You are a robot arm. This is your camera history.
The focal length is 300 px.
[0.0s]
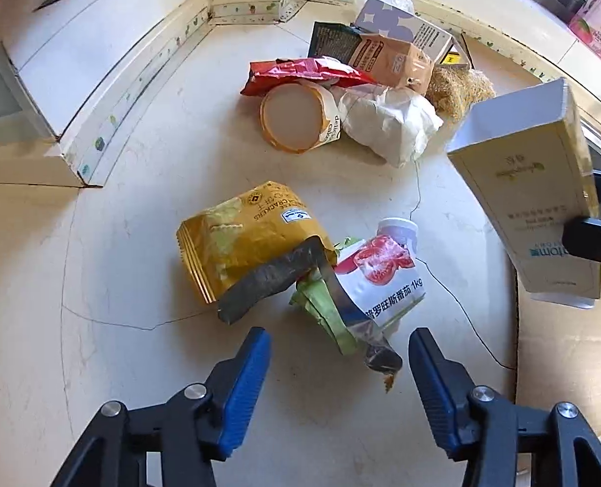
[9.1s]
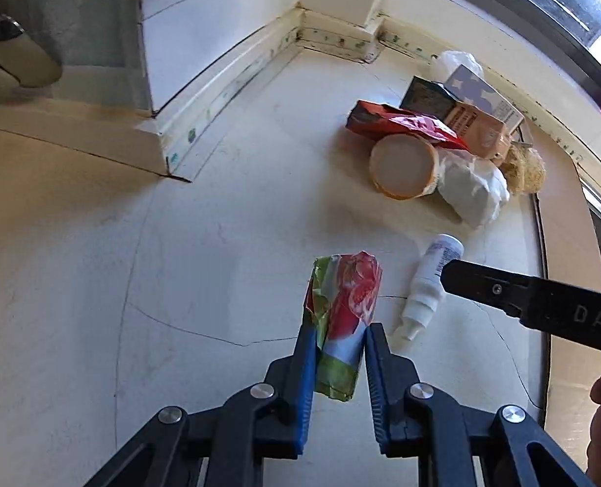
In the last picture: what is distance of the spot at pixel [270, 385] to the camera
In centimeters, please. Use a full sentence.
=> The spot at pixel [270, 385] lies at roughly 7.7 cm from the camera.
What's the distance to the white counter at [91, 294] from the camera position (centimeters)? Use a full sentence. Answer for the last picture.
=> Along the camera's viewing axis, the white counter at [91, 294] is 15.2 cm out.
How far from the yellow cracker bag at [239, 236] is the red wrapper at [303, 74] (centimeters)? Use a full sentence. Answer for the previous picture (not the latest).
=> Going straight from the red wrapper at [303, 74] to the yellow cracker bag at [239, 236] covers 10.6 cm.
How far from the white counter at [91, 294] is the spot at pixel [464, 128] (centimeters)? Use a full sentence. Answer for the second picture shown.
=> The distance separating the spot at pixel [464, 128] and the white counter at [91, 294] is roughly 30.2 cm.
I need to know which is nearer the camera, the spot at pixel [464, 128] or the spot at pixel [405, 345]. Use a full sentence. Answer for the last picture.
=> Weighing the spot at pixel [464, 128] against the spot at pixel [405, 345] for camera distance, the nearer is the spot at pixel [405, 345].
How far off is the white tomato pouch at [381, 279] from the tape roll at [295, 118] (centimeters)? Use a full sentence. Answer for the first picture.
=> Taking depth into account, the tape roll at [295, 118] and the white tomato pouch at [381, 279] are 11.7 cm apart.
